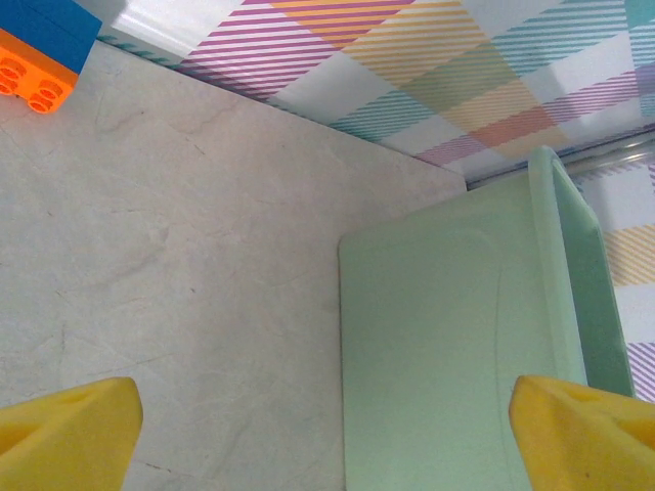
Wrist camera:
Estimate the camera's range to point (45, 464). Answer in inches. 2.5 inches
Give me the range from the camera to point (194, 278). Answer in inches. 10.5 inches
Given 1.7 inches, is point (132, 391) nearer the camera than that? No
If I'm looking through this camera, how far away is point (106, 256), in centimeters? 22.7 centimeters
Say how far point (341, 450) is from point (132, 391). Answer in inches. 11.6 inches
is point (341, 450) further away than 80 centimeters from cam No
